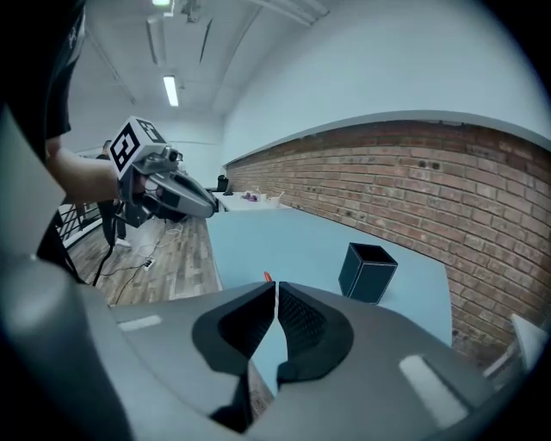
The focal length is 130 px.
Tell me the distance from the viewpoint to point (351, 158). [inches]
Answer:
27.9
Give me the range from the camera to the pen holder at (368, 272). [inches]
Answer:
8.4
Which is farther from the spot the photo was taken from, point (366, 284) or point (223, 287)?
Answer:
point (223, 287)
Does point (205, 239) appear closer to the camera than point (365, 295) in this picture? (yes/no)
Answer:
No.
